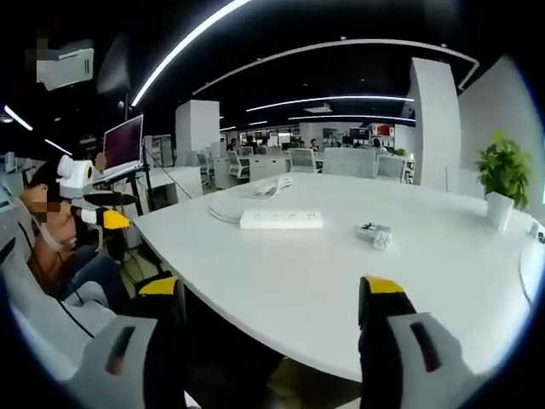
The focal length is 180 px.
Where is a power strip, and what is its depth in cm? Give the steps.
Location: (254, 219)
Edge pixels: (240, 219), (322, 219)
Span in the image = 322 - 240 = 82 px
True span ≈ 20.3 cm
Depth = focal length × true span / span in the image = 180 × 20.3 / 82 = 44.6 cm
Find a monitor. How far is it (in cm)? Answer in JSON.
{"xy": [123, 138], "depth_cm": 61.8}
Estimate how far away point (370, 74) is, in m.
2.59
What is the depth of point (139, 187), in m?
1.60
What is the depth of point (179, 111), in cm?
429.5
